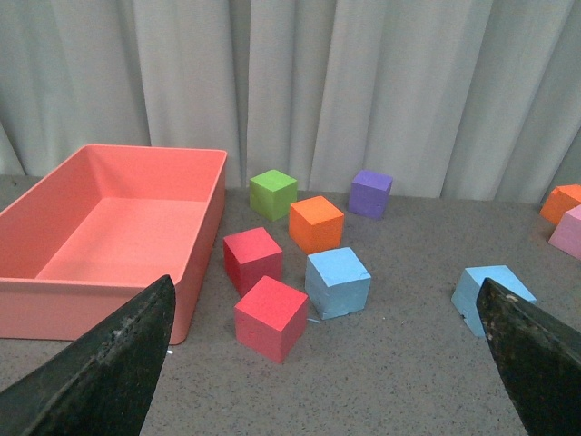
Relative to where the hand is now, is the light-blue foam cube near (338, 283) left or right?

Right.

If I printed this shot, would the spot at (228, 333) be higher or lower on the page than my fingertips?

Lower.

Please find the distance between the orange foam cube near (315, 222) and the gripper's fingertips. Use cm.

43.0 cm.

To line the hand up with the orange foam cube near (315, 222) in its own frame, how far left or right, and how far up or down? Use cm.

Right by 2.8 cm and down by 19.7 cm.

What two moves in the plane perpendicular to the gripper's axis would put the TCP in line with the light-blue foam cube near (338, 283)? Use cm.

Right by 4.6 cm and down by 20.6 cm.

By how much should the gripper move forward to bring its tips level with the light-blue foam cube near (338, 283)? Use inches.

9.9 in.

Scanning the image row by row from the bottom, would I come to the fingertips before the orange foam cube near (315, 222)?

Yes.

